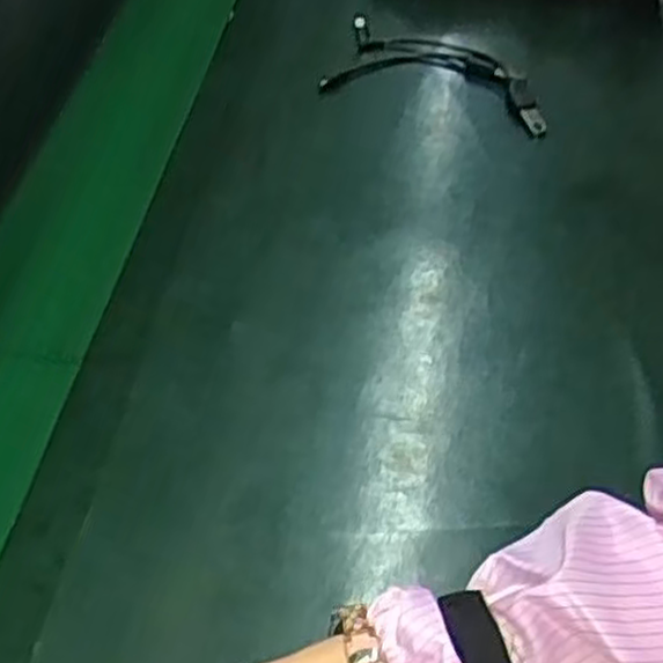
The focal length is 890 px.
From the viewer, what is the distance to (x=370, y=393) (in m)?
0.550

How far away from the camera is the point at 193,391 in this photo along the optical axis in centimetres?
54.4

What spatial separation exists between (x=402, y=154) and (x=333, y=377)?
0.749 ft

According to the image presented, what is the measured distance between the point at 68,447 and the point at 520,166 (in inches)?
15.57

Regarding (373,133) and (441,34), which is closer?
(373,133)

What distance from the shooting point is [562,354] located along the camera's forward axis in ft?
1.819

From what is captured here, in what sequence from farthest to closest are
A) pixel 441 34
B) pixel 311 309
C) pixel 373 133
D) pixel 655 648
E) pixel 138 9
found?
pixel 138 9 > pixel 441 34 > pixel 373 133 > pixel 311 309 > pixel 655 648

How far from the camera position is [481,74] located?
2.488ft

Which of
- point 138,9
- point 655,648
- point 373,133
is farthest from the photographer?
point 138,9

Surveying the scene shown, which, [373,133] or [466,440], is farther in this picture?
[373,133]

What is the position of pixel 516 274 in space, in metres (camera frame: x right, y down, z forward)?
(0.124, -0.038, 0.605)

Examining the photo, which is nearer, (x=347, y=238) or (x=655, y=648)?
(x=655, y=648)

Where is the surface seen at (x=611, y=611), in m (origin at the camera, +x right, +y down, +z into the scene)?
(0.117, 0.117, 0.371)

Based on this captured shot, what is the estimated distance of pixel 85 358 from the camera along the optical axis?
1.900 ft

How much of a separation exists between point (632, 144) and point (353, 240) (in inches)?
14.64

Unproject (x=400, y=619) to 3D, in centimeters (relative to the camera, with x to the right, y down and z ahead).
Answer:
(3.0, 12.4, 38.2)

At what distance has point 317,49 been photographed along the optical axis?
2.516 feet

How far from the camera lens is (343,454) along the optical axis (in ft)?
1.716

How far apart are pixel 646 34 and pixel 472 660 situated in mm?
654

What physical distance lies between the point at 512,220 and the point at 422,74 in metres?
0.197

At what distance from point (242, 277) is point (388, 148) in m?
0.174

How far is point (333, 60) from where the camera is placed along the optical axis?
770mm

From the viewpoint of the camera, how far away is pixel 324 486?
0.508 m
